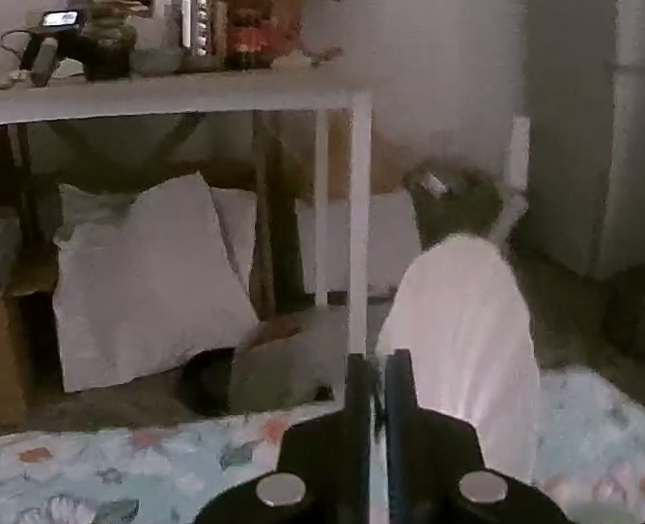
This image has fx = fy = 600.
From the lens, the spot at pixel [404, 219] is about 1.8 meters away.
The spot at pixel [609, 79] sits 1.7 meters from the camera.
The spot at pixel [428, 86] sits 2.1 meters from the camera.
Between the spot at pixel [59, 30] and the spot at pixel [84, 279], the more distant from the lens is the spot at pixel [84, 279].
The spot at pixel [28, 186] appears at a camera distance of 1.7 meters.
